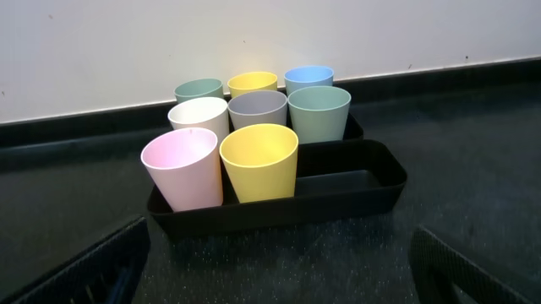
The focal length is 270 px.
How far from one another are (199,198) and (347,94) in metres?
0.216

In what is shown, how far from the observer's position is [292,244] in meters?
0.271

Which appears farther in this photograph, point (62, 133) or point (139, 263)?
point (62, 133)

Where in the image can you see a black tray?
[371, 182]

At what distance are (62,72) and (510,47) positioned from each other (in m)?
0.786

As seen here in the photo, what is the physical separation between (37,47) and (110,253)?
0.536 meters

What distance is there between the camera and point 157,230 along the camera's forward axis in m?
0.305

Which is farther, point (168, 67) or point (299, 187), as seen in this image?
point (168, 67)

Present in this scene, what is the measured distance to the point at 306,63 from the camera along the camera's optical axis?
1.576 feet

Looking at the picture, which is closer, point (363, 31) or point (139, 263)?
point (139, 263)

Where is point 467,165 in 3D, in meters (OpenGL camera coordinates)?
(0.254, -0.017, -0.341)

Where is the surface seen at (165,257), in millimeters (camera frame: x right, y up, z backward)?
(-99, -106, -274)

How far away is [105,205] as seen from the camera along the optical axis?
0.351m

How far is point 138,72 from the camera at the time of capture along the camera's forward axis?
0.475 meters

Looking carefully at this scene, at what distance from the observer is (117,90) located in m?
0.490

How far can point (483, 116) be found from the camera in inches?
17.07

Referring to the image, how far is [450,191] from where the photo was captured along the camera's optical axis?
12.11 inches

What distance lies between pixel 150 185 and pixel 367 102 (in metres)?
0.397
